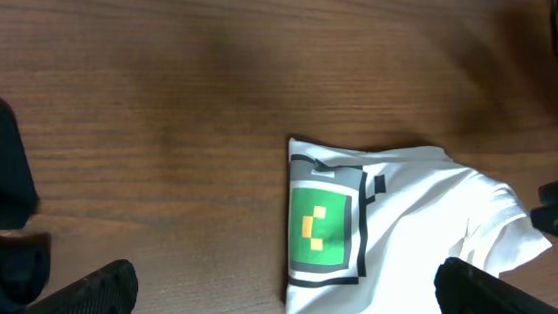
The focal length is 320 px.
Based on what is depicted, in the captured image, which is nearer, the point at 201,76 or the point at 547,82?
the point at 201,76

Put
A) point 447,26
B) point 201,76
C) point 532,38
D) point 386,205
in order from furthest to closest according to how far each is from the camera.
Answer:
point 532,38 → point 447,26 → point 201,76 → point 386,205

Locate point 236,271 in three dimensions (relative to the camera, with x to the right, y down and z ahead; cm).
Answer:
(-3.6, 9.9, 27.4)

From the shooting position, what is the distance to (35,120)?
264 mm

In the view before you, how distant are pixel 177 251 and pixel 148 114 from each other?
0.122 metres

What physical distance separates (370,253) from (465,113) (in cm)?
22.9

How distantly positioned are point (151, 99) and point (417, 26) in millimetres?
307

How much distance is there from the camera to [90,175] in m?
0.264

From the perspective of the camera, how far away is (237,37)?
0.318 m

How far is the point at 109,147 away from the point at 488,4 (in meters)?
0.476

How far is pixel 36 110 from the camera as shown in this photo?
0.266 metres

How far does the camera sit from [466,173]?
0.247 metres

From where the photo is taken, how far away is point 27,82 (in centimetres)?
26.8

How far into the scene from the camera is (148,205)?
0.883 feet

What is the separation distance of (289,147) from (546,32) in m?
0.403

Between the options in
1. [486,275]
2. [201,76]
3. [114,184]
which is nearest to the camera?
[486,275]

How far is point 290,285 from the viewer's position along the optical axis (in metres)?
0.249

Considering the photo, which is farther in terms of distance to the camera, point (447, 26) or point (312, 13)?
point (447, 26)

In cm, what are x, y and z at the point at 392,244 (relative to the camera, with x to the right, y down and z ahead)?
(8.4, 6.5, 23.2)

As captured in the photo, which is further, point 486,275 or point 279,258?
point 279,258

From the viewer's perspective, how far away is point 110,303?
8.2cm

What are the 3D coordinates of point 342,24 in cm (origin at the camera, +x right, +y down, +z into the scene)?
(7.0, -14.6, 34.9)

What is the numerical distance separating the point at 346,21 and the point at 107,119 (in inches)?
10.31
